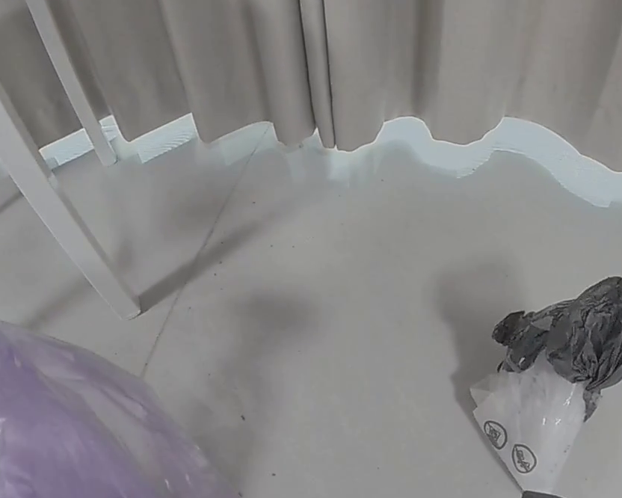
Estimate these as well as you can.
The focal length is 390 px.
How far from the camera would you say the spot at (179, 172) is, in centimeters? No need to be exact. Say it as you would aloud.
sixty-two centimetres

For my depth test, please say which of the spot at (340, 151) and the spot at (229, 253) is the farther object.
the spot at (340, 151)

Camera-to-spot at (578, 93) range, in centimeters? No need to be exact. Say it as you would aloud.
forty-six centimetres

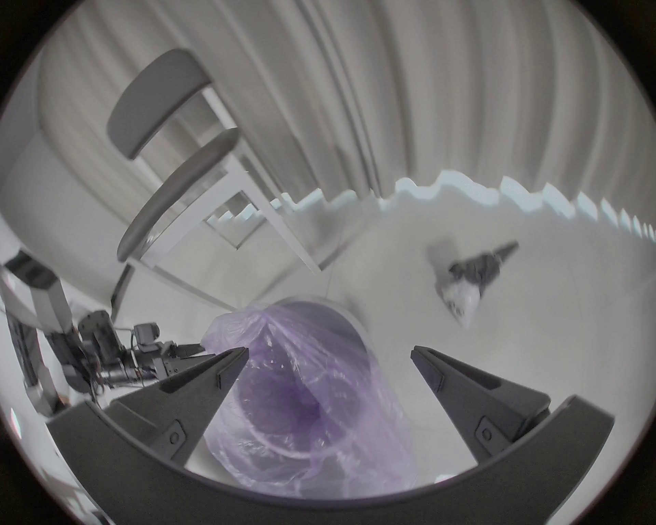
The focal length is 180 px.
How far from the camera would you say the spot at (238, 232) is, in centimeters? No need to be exact. Say it as you would aloud.
ninety centimetres

For my depth test, please say which of the spot at (350, 103) and the spot at (322, 120) is the farther object.
the spot at (322, 120)

Camera-to-spot at (324, 291) range, in centimeters? No need to be exact. Say it as you would aloud.
fifty-four centimetres

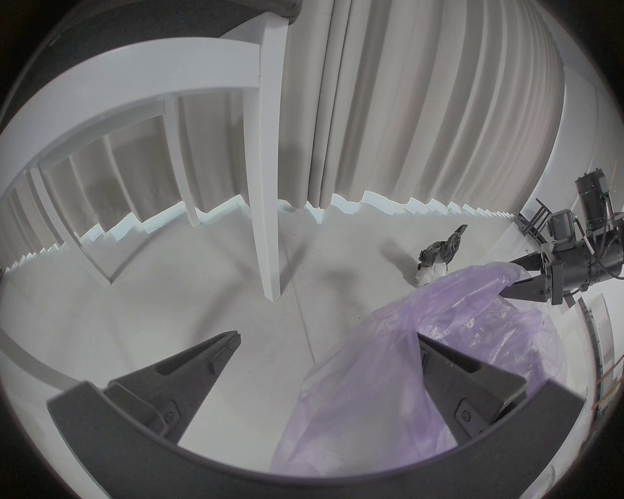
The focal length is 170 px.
How far from the camera would you say the spot at (327, 106) is, in centimeters? No need to be exact. Say it as you would aloud.
thirty-five centimetres

For my depth test, please say which of the spot at (409, 257) and the spot at (341, 166) is the farther object.
the spot at (341, 166)

Camera-to-spot at (405, 123) range, in centimeters? No need to be exact. Say it as you would aloud.
forty-nine centimetres

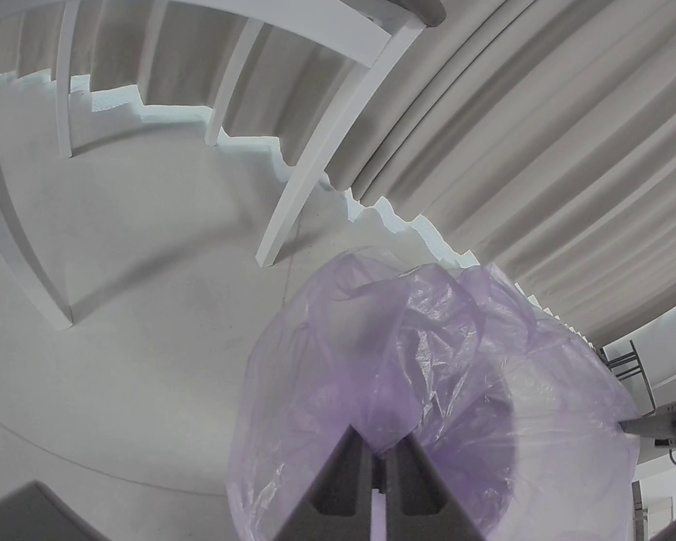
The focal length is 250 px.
How far from the camera would you say the spot at (166, 434) is, in centimeters? No need to be exact. Say it as you would aloud.
twenty-four centimetres

For my depth test, please say which of the spot at (224, 303) and the spot at (475, 237) is the farther object.
the spot at (475, 237)

Camera-to-spot at (319, 228) range, in centimeters? No need to be exact. Say it as you would aloud.
sixty centimetres

